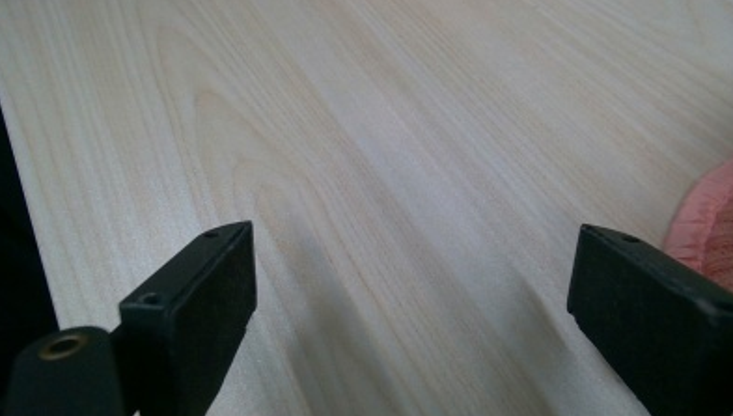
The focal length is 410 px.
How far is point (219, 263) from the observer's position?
7.5 centimetres

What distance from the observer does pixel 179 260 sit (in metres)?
0.074

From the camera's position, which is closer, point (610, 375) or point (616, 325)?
point (616, 325)

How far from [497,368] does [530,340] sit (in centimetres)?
1.2

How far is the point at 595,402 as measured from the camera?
0.101 meters

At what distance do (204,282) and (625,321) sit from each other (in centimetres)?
7.4

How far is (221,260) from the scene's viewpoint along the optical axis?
76 mm

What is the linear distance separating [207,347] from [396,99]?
10.6 cm

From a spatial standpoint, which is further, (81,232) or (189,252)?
(81,232)

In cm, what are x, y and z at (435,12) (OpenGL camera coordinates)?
(2.8, 7.9, -16.3)

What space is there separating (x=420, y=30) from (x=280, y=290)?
0.112m

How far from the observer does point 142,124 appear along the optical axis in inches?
5.94

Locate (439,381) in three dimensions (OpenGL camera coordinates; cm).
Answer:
(1.9, -4.6, -10.6)

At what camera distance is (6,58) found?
0.171m

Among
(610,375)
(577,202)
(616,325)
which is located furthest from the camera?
(577,202)

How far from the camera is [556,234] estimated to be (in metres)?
0.120

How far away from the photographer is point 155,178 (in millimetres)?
141

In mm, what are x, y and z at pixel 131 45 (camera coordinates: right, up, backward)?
(-97, 67, -169)

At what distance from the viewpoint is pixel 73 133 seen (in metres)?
0.152

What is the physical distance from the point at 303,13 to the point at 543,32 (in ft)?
0.315

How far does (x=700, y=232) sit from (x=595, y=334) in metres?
0.060

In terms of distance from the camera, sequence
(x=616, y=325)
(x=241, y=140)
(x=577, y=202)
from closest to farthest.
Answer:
(x=616, y=325)
(x=577, y=202)
(x=241, y=140)

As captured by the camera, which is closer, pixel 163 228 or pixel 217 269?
pixel 217 269
